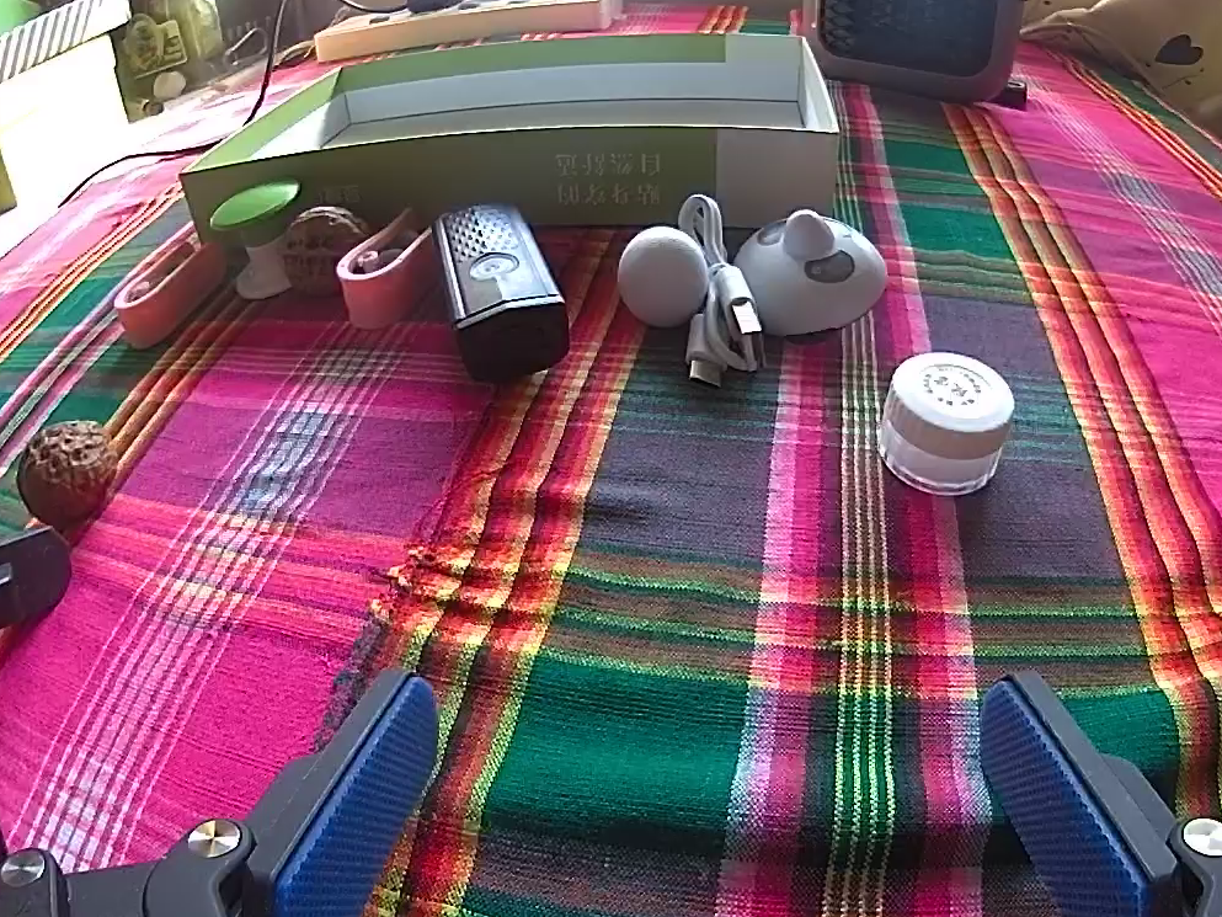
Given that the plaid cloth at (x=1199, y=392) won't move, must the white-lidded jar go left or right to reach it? Right
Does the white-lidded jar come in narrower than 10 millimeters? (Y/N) N
